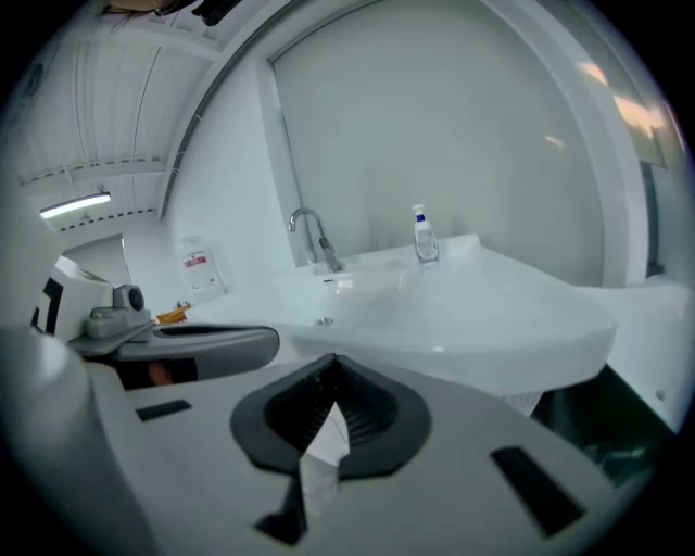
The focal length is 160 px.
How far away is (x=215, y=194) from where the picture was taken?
40.56 inches

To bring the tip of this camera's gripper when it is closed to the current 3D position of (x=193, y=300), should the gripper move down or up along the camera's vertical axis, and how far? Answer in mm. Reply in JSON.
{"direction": "down", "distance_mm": 149}

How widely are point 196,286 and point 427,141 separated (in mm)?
1830

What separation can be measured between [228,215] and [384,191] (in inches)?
41.46

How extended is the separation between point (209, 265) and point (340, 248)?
1.22 meters

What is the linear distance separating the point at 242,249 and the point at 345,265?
2.597ft

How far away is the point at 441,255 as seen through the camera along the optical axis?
44.6 cm

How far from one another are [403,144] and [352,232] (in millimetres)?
450

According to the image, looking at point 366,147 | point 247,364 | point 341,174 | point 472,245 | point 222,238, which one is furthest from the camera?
point 222,238

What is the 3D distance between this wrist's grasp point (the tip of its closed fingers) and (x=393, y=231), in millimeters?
659

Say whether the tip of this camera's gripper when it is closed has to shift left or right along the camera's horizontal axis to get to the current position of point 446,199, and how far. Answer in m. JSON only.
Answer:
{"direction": "right", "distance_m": 0.409}

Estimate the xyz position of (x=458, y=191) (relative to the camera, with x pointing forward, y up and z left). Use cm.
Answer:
(51.5, 32.3, -44.3)

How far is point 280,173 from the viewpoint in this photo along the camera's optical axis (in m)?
0.75

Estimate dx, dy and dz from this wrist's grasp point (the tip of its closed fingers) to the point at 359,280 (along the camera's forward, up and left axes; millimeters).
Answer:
(408, 37, -59)

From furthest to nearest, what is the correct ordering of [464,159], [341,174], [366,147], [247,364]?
[341,174] > [366,147] > [464,159] > [247,364]

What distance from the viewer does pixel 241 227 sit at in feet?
3.10

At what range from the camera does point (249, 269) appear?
101.6cm

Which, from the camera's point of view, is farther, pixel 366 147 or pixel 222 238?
pixel 222 238

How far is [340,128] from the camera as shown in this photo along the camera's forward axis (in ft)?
2.11

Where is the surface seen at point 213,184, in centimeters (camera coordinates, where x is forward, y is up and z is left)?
(101.9, 74.1, 105.2)

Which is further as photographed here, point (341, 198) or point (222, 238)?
point (222, 238)

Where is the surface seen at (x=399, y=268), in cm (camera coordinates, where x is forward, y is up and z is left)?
(46.5, 2.0, -16.2)

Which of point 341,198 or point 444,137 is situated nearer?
point 444,137

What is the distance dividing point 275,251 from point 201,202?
46.58 inches

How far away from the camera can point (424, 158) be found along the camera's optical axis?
0.54m

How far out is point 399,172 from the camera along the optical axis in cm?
59.7

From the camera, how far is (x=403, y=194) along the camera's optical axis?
2.022 ft
